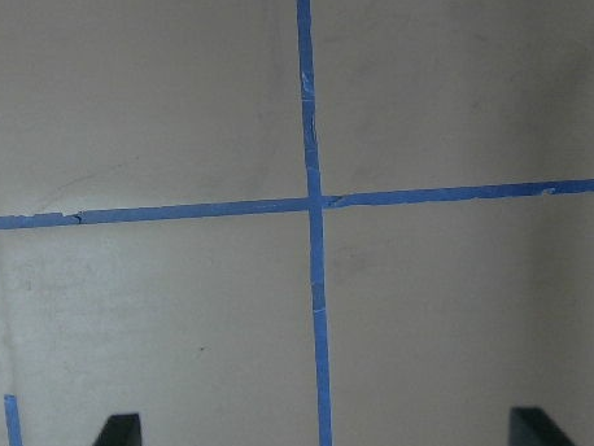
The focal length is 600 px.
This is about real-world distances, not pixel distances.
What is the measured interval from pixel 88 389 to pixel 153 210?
153 mm

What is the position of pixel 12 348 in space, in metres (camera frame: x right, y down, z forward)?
(-0.222, 0.098, 0.465)

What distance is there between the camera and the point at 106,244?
45.5cm

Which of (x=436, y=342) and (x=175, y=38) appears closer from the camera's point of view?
(x=175, y=38)

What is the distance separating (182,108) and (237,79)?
0.047 m

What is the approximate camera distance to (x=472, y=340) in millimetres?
484

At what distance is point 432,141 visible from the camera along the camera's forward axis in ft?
1.494

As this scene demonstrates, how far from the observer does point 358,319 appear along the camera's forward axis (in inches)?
18.75

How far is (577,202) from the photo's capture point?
46.9cm

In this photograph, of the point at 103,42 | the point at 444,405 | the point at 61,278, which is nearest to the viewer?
the point at 103,42

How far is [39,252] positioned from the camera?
454mm

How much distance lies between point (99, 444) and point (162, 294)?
341 mm

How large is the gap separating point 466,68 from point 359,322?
21.0 centimetres

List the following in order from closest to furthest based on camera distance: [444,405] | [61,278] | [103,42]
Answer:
1. [103,42]
2. [61,278]
3. [444,405]

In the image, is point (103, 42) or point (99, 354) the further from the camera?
point (99, 354)

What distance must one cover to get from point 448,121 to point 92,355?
329 millimetres

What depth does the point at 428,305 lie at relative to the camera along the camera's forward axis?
47.7 cm

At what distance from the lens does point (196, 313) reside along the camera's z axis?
1.537ft

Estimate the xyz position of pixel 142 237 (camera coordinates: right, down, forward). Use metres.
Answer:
(-0.118, 0.011, 0.456)

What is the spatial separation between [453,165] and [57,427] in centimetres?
37.3

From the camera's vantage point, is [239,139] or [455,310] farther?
[455,310]

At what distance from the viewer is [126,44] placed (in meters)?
0.431

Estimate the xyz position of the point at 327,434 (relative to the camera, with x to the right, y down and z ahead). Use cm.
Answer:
(2.4, 17.1, 49.2)
